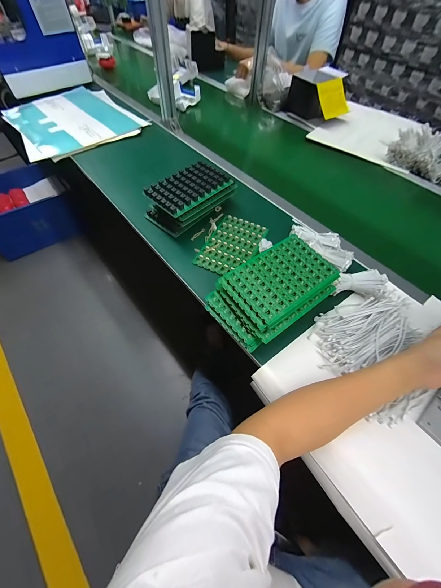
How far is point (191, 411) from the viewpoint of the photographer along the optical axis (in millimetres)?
727

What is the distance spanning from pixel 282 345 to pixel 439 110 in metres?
2.10

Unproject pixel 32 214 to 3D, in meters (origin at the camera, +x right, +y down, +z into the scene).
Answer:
(-1.003, -0.422, 1.292)

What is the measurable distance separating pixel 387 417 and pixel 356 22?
2361 millimetres

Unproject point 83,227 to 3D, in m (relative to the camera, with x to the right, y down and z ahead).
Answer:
(-0.765, -0.373, 1.349)

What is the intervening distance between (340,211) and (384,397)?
91.3 cm

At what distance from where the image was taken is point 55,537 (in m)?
0.83

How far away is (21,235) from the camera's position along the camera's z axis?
132.9 centimetres

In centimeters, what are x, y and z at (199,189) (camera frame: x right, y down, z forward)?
(-5.0, -24.0, 55.9)

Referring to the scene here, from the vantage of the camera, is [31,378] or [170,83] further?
[31,378]

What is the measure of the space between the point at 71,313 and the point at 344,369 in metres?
1.33

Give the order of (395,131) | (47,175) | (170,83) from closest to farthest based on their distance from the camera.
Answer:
(170,83)
(395,131)
(47,175)

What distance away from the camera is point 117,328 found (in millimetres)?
1245

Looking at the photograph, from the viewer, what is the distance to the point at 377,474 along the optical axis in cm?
36.3

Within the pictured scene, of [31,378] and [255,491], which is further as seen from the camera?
[31,378]

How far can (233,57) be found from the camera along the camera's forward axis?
3.857ft

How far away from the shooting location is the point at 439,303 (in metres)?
0.52

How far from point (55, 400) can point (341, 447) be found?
3.754 feet

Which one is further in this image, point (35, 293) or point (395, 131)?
point (35, 293)

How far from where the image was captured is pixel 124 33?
4.855 ft

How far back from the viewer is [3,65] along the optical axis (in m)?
0.86

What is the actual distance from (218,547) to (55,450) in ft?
3.51

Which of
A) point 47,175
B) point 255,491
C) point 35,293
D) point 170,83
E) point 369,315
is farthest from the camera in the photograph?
point 47,175
